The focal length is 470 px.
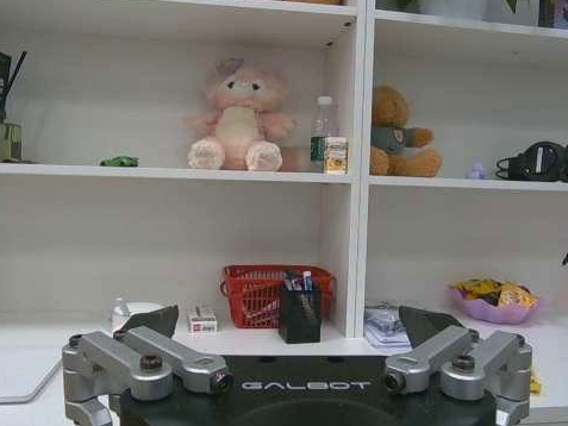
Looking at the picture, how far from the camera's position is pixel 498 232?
1.317 meters

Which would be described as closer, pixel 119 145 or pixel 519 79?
pixel 119 145

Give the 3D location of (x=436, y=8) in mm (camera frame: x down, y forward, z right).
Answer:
(-456, 1043, 339)

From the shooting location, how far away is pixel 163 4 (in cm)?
89.5

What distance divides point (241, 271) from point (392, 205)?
1.436 ft

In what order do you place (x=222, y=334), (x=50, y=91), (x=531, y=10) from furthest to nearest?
(x=531, y=10) > (x=50, y=91) > (x=222, y=334)

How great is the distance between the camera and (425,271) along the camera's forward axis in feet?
4.219

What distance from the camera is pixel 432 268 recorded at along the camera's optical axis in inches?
50.74

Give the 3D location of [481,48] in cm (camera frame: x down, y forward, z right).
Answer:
(-40.4, 114.6, 48.2)

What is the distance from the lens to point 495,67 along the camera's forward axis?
128.6 centimetres

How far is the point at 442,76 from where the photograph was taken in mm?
1259

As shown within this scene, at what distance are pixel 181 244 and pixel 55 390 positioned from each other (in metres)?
0.516

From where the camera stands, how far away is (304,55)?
1178 millimetres

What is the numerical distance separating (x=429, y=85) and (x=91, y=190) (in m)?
0.913

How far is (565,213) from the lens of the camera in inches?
53.23

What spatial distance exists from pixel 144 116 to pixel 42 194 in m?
0.307

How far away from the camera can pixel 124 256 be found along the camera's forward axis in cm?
112.9

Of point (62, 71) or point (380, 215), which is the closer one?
point (62, 71)

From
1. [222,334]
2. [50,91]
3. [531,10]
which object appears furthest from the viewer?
[531,10]

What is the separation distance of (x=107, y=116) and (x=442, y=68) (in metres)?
0.876

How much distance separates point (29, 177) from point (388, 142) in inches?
34.01

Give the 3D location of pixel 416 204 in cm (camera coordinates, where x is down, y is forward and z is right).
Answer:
(-2.4, 126.5, 35.3)

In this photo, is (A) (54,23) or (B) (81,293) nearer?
(A) (54,23)
